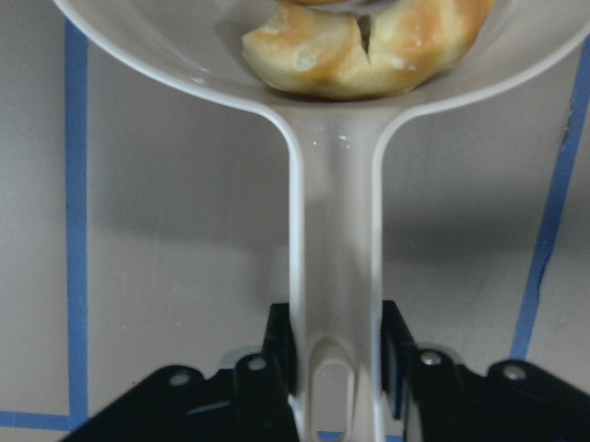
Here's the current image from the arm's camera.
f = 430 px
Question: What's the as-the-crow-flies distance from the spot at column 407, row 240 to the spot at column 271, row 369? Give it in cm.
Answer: 13.8 cm

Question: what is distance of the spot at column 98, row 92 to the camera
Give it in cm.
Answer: 19.8 cm

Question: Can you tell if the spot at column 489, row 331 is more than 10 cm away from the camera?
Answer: yes

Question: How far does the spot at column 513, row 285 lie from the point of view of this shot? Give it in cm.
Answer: 23.0 cm

